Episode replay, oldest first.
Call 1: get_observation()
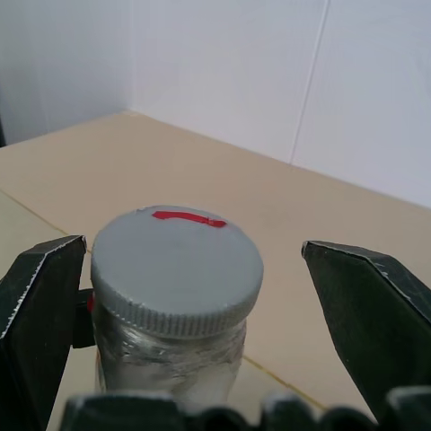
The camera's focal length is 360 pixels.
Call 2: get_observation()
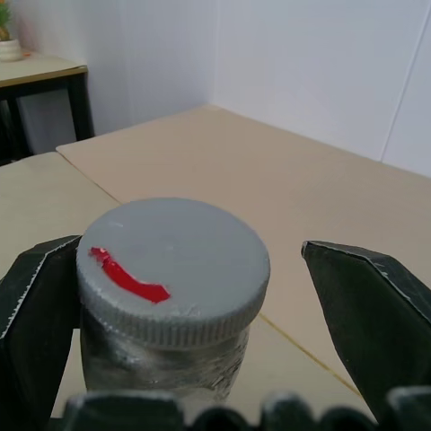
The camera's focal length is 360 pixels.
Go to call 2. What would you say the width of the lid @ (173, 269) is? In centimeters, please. Somewhere near 4.3cm.
